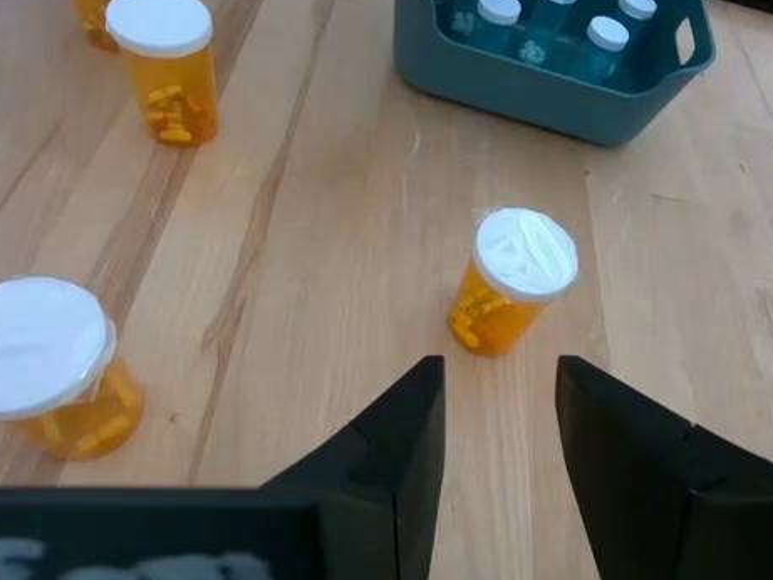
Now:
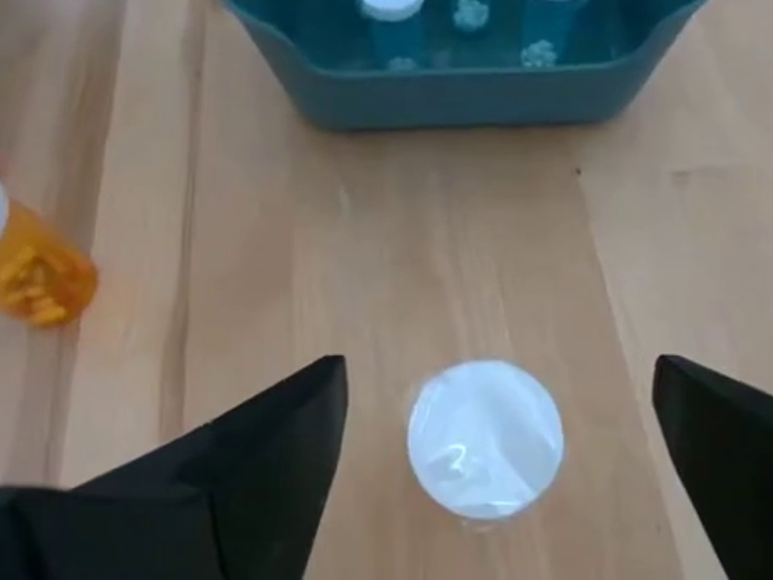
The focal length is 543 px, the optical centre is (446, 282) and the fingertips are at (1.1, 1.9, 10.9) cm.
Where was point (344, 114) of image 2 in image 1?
[436, 77]
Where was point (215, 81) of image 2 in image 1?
[335, 33]
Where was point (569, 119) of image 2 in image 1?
[587, 138]
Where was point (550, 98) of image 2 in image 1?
[582, 111]
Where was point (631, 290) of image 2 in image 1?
[613, 263]
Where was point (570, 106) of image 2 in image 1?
[592, 124]
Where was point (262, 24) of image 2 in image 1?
out of view
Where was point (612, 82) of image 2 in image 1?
[627, 113]
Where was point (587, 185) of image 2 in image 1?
[591, 184]
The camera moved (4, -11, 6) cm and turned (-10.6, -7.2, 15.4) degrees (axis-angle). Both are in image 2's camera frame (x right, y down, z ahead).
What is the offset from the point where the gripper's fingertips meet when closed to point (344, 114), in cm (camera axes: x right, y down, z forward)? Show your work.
Match in image 1: (436, 77)
Lens distortion: small
Corrected for the turn = (436, 77) rotated by (10.6, 7.2, -15.4) degrees = (432, -45)
Shift in y = -45 - 114 = -159 px
Pixels from centre = -45 - 282 = -327 px
Depth = (focal length * move down - pixels from centre * move ahead) / shift = (543 * (-11) - (-327) * 6) / (-159) = (-5973 - (-1962)) / (-159) = -4011 / (-159) = 25.2 cm
Right of the camera = (x - centre x) * depth / focal length = (344 - 446) * 25.2 / 543 = -4.7 cm
Down from the camera = (y - centre y) * depth / focal length = (114 - 282) * 25.2 / 543 = -7.8 cm
From the fingertips = (right, down, depth) - fingertips = (-4.7, -7.8, 25.2) - (1.1, 1.9, 10.9) = (-5.8, -9.7, 14.3) cm
If I closed now, would that point be between the fingertips? no
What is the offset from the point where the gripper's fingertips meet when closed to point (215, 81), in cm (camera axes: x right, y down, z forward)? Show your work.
Match in image 1: (335, 33)
Lens distortion: small
Corrected for the turn = (335, 33) rotated by (10.6, 7.2, -15.4) degrees = (316, -57)
Shift in y = -57 - 81 = -138 px
Pixels from centre = -57 - 282 = -339 px
Depth = (focal length * move down - pixels from centre * move ahead) / shift = (543 * (-11) - (-339) * 6) / (-138) = (-5973 - (-2034)) / (-138) = -3939 / (-138) = 28.5 cm
Right of the camera: about -12.3 cm
Down from the camera: about -10.7 cm
From the fingertips = (right, down, depth) - fingertips = (-12.3, -10.7, 28.5) - (1.1, 1.9, 10.9) = (-13.4, -12.6, 17.6) cm
If I closed now, would that point be between the fingertips? no
